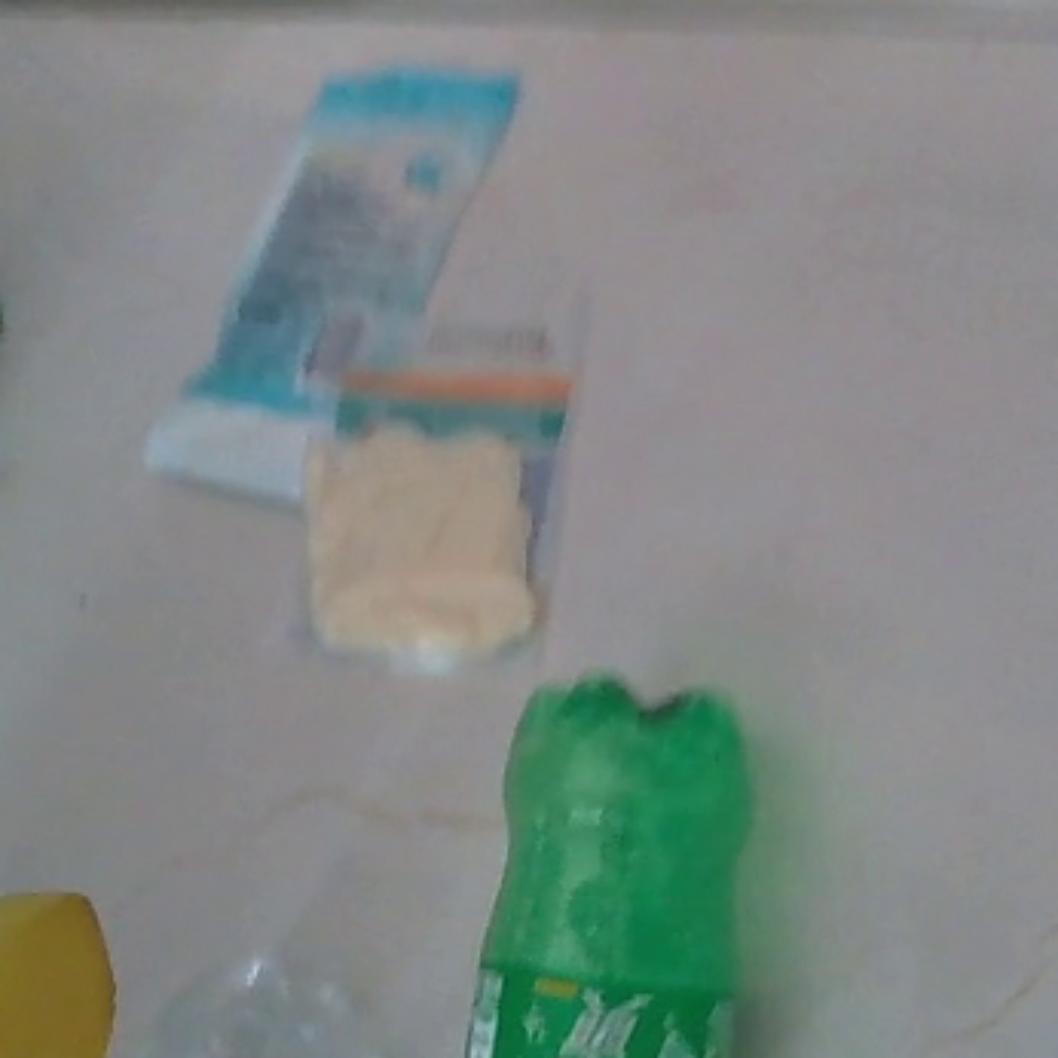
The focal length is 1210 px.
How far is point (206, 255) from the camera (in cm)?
47.5
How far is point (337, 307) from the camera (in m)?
0.413
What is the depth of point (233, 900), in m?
0.364
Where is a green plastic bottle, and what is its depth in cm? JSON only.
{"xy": [597, 1056], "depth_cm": 24.9}
